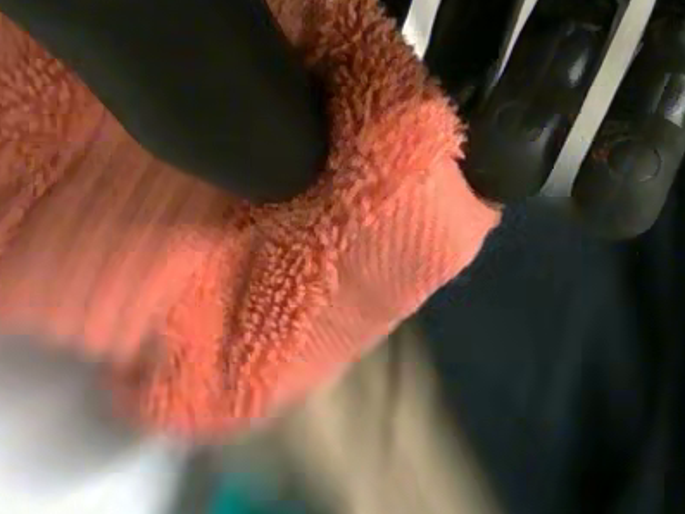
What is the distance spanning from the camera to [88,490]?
206mm

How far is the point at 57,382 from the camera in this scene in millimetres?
206

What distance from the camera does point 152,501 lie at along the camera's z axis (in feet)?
0.731

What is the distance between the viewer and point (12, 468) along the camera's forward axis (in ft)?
0.621

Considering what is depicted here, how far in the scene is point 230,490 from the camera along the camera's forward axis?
0.195 meters

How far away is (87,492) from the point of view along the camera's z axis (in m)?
0.205

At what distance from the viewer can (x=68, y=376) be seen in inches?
8.26

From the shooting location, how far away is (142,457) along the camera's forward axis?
0.224 metres

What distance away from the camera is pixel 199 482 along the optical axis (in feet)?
0.756
